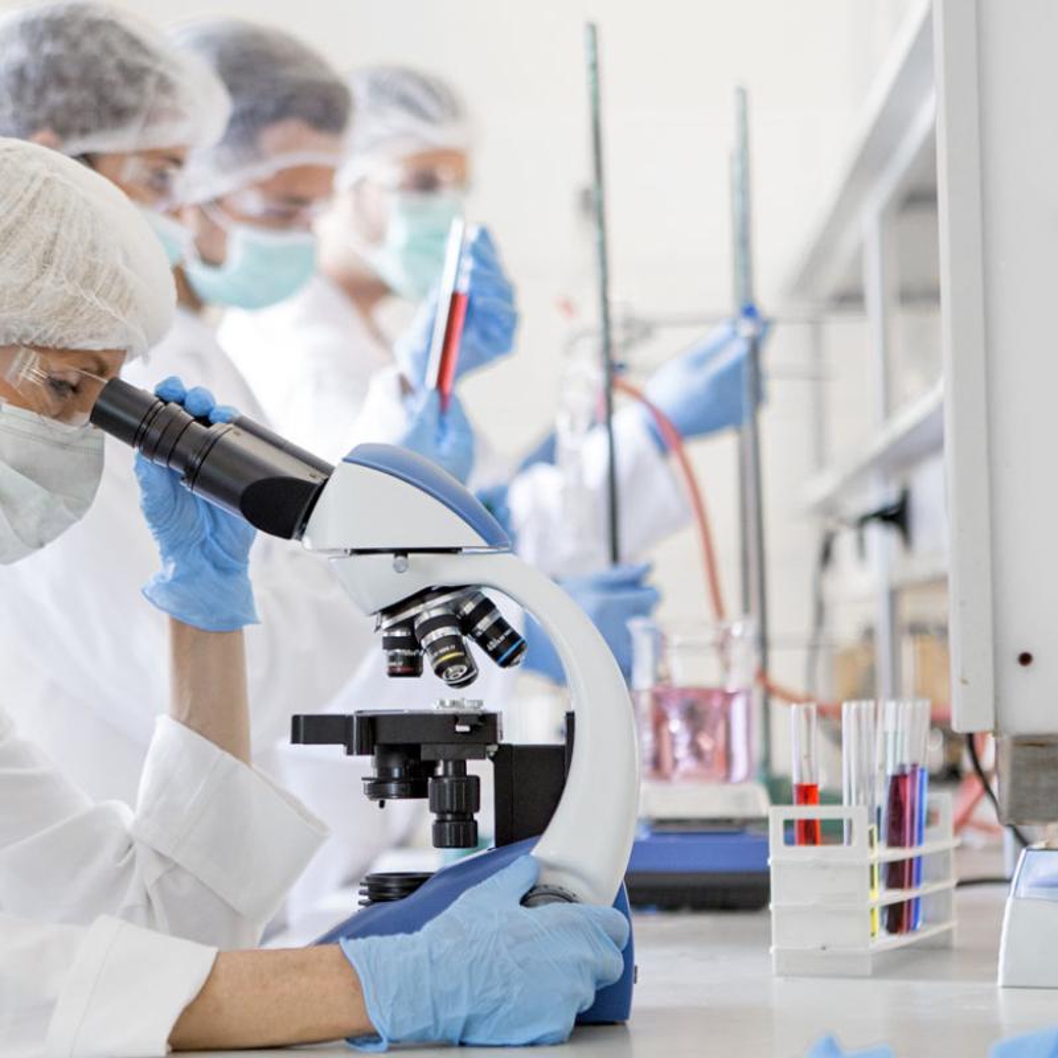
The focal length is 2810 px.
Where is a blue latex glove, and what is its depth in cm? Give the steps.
Location: (196, 536)
Edges: (171, 378), (212, 628)
Apparent span = sqrt((212 - 171)^2 + (628 - 378)^2) = 253 px
True span ≈ 16.3 cm
Distance = focal length * true span / apparent span = 2810 * 16.3 / 253 = 181.0 cm
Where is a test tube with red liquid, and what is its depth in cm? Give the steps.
Location: (451, 312)
Edges: (439, 407), (463, 217)
Apparent span = sqrt((463 - 439)^2 + (407 - 217)^2) = 192 px
True span ≈ 16.3 cm
Distance = focal length * true span / apparent span = 2810 * 16.3 / 192 = 238.6 cm
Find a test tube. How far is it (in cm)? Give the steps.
Location: (861, 784)
Edges: (854, 701), (873, 935)
Apparent span = sqrt((873 - 854)^2 + (935 - 701)^2) = 235 px
True span ≈ 14.2 cm
Distance = focal length * true span / apparent span = 2810 * 14.2 / 235 = 169.8 cm
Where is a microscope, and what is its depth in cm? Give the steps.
Location: (429, 622)
Edges: (115, 380), (630, 1008)
Apparent span = sqrt((630 - 115)^2 + (1008 - 380)^2) = 812 px
True span ≈ 43.2 cm
Distance = focal length * true span / apparent span = 2810 * 43.2 / 812 = 149.5 cm
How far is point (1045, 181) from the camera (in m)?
1.538
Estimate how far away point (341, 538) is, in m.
1.457
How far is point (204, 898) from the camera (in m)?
1.839
